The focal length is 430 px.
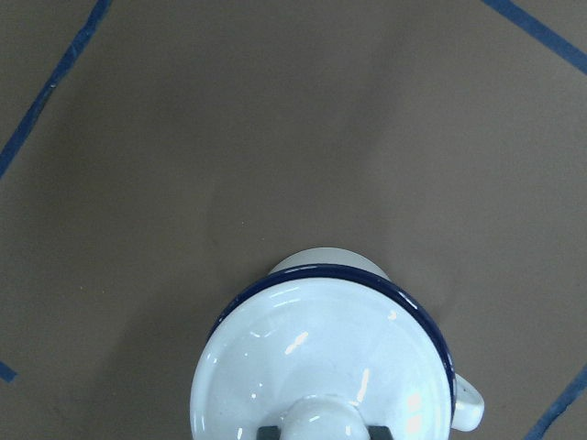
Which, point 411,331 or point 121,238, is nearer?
point 411,331

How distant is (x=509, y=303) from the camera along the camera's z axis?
27.5cm

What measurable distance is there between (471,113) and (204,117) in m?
0.173

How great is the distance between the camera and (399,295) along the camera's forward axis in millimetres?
189

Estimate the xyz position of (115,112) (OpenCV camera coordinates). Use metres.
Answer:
(-0.122, -0.075, 0.290)

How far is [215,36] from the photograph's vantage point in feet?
0.922

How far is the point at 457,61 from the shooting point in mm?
268

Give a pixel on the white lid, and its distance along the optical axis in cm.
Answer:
(312, 358), 16.6 cm

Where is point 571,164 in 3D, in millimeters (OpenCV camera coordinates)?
(174, -36, 265)

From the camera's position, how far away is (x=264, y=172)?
283 mm

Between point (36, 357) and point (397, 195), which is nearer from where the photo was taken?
point (397, 195)

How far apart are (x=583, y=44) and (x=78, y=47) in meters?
0.327

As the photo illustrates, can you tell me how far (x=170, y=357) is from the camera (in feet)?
0.975

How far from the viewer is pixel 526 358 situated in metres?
0.276

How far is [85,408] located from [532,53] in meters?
0.384

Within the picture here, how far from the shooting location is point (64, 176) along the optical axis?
296mm

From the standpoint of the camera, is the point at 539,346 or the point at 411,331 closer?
the point at 411,331

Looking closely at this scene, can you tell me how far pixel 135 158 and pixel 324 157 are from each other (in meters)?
0.129
